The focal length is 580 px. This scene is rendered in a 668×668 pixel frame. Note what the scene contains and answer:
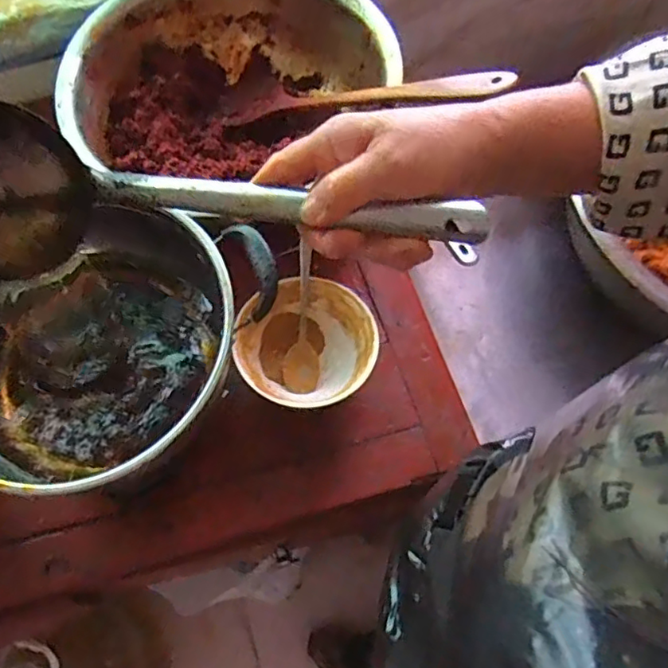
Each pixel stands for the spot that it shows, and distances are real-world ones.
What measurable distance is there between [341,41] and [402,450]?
50.5 cm

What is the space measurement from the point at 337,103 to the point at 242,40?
20.4 centimetres

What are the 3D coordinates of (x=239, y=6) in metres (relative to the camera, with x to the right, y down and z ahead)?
(-0.121, -0.406, 0.736)

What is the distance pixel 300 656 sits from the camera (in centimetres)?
122.5

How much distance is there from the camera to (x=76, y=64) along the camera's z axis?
0.622 m

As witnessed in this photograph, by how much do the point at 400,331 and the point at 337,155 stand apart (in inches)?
12.71

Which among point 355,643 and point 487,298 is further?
point 355,643

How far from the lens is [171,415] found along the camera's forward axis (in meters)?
0.464

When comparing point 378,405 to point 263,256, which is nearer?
point 263,256

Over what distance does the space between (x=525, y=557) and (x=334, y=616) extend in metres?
1.154

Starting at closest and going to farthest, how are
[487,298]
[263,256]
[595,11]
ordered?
[263,256]
[487,298]
[595,11]

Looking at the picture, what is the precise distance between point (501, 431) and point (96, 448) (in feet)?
1.847

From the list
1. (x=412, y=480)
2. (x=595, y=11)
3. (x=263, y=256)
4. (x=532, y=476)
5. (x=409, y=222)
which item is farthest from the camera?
(x=595, y=11)

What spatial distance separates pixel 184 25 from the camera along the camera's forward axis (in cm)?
73.2

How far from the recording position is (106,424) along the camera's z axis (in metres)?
0.470

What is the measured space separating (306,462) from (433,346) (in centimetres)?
18.4

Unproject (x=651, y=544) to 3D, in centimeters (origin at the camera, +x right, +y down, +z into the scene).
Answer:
(10.0, 6.8, 19.2)

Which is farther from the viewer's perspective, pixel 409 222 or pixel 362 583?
pixel 362 583

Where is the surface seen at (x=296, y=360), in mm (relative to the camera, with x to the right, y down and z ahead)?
(-39, 28, 584)

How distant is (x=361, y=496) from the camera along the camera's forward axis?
1.798 ft

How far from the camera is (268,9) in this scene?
735mm

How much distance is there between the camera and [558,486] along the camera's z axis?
24.0cm

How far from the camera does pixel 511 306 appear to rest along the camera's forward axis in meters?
0.916
